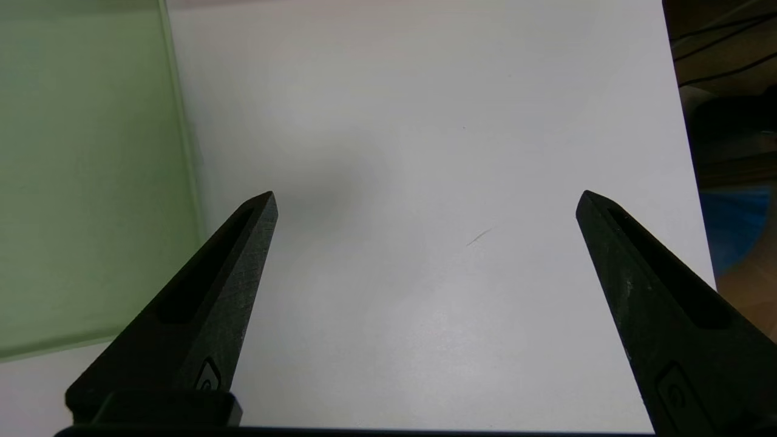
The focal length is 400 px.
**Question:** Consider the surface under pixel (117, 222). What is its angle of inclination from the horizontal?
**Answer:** Approximately 1°.

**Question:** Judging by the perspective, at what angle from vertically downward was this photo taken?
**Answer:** Approximately 8°.

